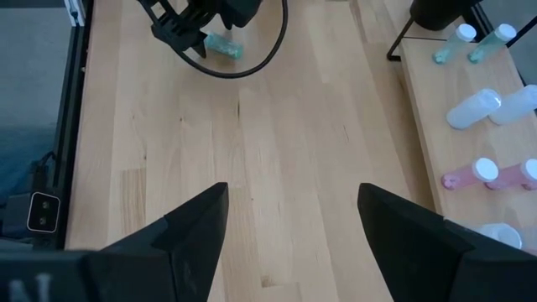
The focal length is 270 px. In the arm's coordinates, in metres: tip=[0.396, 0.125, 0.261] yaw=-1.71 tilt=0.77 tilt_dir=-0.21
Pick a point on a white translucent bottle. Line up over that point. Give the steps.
White translucent bottle: pixel (463, 36)
Going straight down, the gripper lands at: (264, 246)
Error right in the image ≈ 0.280 m
Error up in the image ≈ 0.279 m
Image right, in the arm's axes = (cos(yaw), sin(yaw)) = (cos(-1.71), sin(-1.71)) = (-0.139, -0.990)
Image up, in the arm's axes = (-sin(yaw), cos(yaw)) = (0.990, -0.139)
Move = error right * image right + error up * image up = 0.280 * (-0.139, -0.990) + 0.279 * (0.990, -0.139) = (0.237, -0.316) m
Target = tip + move = (0.396, 0.125) + (0.237, -0.316) = (0.633, -0.191) m
Distance to move = sqrt(0.237^2 + (-0.316)^2) = 0.395 m
Lined up before the move (within 0.02 m)? 0.395 >= 0.02, so no
